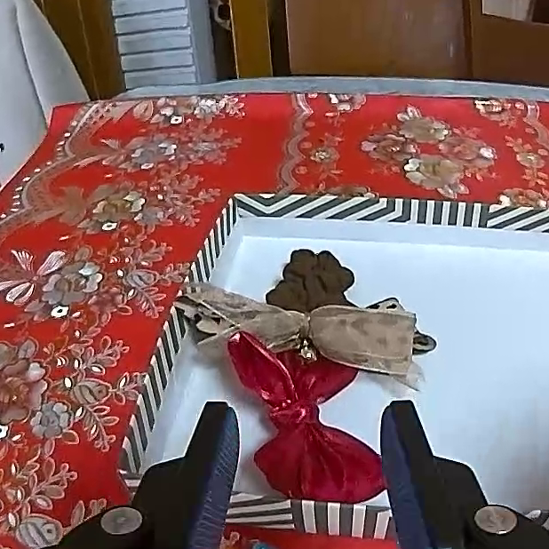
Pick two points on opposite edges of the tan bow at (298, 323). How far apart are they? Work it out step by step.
True size ≈ 13.2 cm
Opposite edges: (178, 298), (413, 347)
Size in pixels = sqrt((413 - 178)^2 + (347 - 298)^2) = 240 px
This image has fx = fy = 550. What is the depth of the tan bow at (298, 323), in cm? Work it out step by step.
Distance from the camera = focal length * true size / size in pixels = 550 * 13.2 / 240 = 30.2 cm
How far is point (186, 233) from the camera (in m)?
0.418
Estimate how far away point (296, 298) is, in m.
0.319
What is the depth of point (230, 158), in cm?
51.2
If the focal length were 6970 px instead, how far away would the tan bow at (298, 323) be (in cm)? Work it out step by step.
Distance from the camera = focal length * true size / size in pixels = 6970 * 13.2 / 240 = 383.4 cm
